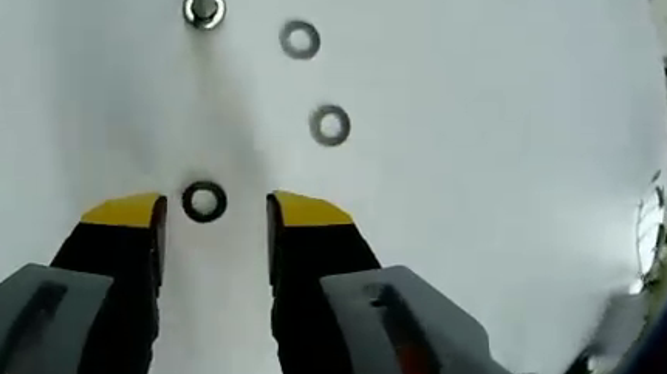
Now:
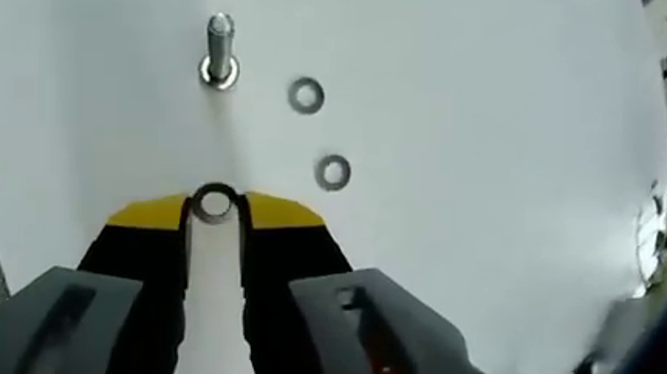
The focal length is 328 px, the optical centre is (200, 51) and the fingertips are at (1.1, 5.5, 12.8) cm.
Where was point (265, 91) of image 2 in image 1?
[254, 33]
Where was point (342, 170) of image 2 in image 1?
[341, 123]
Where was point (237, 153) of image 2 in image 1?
[224, 103]
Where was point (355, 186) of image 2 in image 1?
[354, 142]
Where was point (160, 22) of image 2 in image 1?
out of view
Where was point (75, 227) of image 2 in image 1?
[56, 207]
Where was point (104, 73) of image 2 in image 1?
[83, 20]
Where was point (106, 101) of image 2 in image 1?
[83, 49]
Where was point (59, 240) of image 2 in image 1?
[41, 221]
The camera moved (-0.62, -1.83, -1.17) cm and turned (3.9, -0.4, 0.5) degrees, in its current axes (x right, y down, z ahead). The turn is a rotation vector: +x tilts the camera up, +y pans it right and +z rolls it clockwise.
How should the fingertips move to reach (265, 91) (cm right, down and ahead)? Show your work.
Same point in image 1: (254, 33)
Lens distortion: small
Without the rotation = (254, 33) rotated by (-3.9, 0.4, -0.5) degrees = (256, 55)
Shift in y = 55 - 91 = -36 px
Pixels from centre = 55 - 51 = 4 px
Depth = (focal length * move down - pixels from centre * move ahead) / shift = (328 * (-1.83) - 4 * (-1.17)) / (-36) = (-600.24 - (-4.68)) / (-36) = -595.56 / (-36) = 16.5 cm
Right of the camera = (x - centre x) * depth / focal length = (265 - 200) * 16.5 / 328 = 3.3 cm
Down from the camera = (y - centre y) * depth / focal length = (91 - 51) * 16.5 / 328 = 2.0 cm
From the fingertips = (right, down, depth) - fingertips = (3.3, 2.0, 16.5) - (1.1, 5.5, 12.8) = (2.2, -3.5, 3.7) cm
Between the fingers? no
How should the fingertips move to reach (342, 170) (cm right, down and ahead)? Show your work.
Same point in image 1: (341, 123)
Lens distortion: too large to triangulate
Depth by eye: about 15.2 cm
Right of the camera: about 7.4 cm
Down from the camera: about 6.3 cm
From the fingertips = (right, down, depth) - fingertips = (7.4, 6.3, 15.2) - (1.1, 5.5, 12.8) = (6.3, 0.8, 2.4) cm
Between the fingers? no
